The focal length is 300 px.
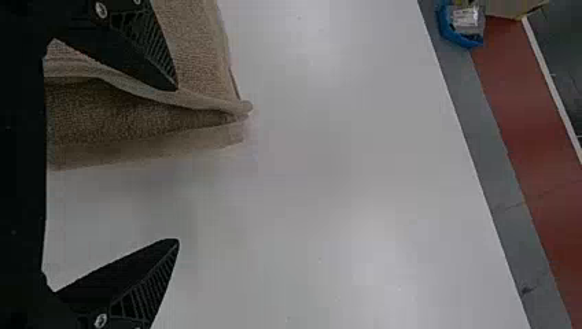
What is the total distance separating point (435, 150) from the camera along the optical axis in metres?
0.332

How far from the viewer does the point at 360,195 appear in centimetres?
27.5

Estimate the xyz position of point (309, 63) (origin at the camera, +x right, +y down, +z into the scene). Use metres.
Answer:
(0.014, -0.098, 0.293)

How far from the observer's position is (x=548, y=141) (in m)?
2.040

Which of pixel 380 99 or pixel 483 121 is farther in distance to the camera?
pixel 483 121

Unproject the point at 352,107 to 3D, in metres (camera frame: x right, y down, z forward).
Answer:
(0.057, -0.056, 0.300)

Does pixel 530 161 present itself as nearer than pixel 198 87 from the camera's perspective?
No

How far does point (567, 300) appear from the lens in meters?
1.651

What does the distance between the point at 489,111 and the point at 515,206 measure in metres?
0.586

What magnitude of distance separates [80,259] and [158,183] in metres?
0.064

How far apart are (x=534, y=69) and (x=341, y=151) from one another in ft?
8.946

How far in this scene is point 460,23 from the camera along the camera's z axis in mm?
1791

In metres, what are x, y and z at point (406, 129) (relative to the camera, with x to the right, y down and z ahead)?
(0.121, -0.037, 0.323)

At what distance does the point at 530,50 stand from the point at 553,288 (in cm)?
175.3

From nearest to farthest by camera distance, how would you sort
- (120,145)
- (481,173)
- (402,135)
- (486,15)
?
(120,145), (402,135), (481,173), (486,15)

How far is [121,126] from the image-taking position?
0.202 meters

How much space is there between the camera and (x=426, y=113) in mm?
343

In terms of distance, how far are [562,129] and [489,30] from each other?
905mm

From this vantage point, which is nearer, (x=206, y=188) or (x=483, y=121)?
(x=206, y=188)

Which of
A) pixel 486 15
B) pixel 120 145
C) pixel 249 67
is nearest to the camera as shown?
pixel 120 145

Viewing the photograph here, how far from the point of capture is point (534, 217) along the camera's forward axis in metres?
1.737

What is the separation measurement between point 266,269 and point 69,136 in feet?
0.529

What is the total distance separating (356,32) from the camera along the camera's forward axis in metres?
0.333
